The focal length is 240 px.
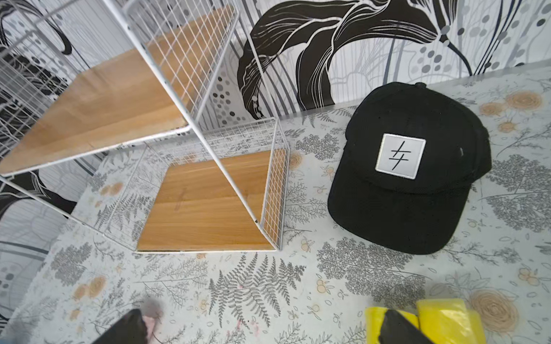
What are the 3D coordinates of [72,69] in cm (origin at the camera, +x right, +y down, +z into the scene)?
(-45.6, -21.4, 52.9)

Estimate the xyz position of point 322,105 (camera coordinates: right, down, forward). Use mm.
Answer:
(102, -133, 543)

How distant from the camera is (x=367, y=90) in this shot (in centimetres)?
51.0

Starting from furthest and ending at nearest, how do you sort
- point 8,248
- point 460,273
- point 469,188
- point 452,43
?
1. point 8,248
2. point 452,43
3. point 469,188
4. point 460,273

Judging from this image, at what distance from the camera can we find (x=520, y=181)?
1.059ft

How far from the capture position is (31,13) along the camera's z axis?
45.5cm

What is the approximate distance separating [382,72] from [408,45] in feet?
0.178

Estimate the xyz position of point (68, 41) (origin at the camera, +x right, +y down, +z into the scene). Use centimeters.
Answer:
(-43.2, -25.2, 49.3)

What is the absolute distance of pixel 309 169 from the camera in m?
0.439

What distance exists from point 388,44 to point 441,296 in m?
0.377

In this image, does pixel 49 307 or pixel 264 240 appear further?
pixel 49 307

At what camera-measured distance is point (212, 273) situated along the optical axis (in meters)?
0.382

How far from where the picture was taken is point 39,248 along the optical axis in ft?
1.885

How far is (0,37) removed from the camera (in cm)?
49.4

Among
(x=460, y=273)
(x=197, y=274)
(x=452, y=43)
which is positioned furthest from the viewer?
(x=452, y=43)

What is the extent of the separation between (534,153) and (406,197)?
0.174m

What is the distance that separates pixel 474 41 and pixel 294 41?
29.5 cm

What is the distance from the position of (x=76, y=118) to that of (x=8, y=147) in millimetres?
497

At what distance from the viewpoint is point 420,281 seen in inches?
11.58

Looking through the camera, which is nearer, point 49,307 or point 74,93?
point 74,93

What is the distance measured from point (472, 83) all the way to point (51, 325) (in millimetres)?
858

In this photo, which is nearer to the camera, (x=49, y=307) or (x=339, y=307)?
(x=339, y=307)

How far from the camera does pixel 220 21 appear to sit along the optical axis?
0.275m
